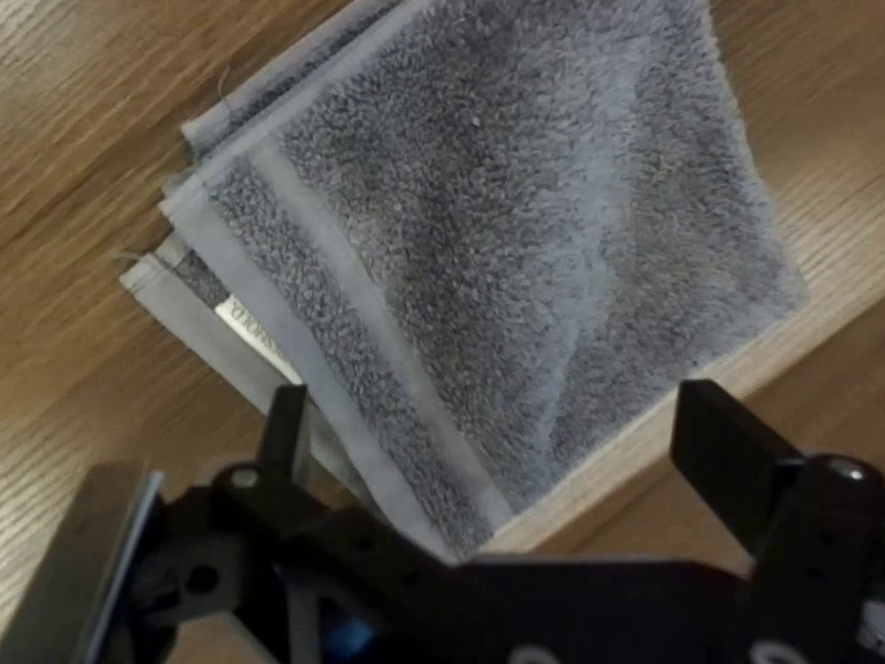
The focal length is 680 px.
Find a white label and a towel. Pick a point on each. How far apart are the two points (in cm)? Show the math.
White label: at (231, 312), depth ≈ 22.0 cm
Towel: at (474, 213), depth ≈ 21.9 cm
Difference across the image ≈ 8.5 cm
Depth difference = 22.0 − 21.9 = 0.1 cm
Distance = √(difference across the image² + depth difference²) = √(8.5² + 0.1²) = 8.5 cm
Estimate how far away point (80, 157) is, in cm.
20.2
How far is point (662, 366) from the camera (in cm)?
25.6
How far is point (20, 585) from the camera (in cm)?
24.7
